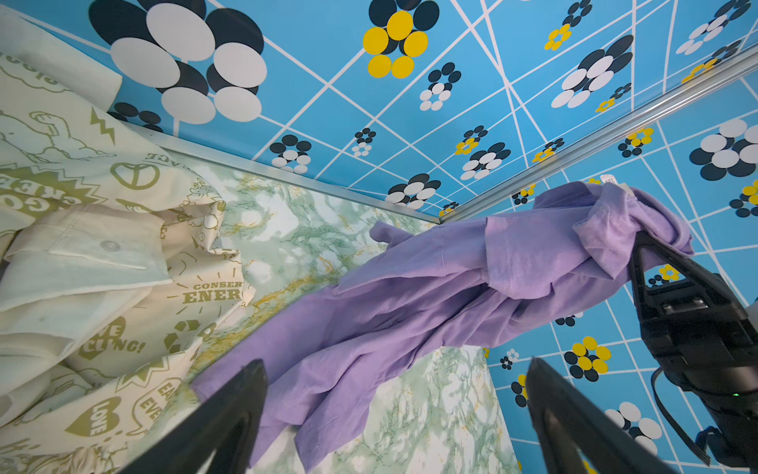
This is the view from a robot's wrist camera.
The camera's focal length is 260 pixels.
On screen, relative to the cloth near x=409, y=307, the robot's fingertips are lower.
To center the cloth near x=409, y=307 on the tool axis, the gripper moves 0.020 m to the right and 0.141 m down.
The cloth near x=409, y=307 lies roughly 0.228 m from the fingertips.
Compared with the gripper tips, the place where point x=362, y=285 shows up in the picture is higher.
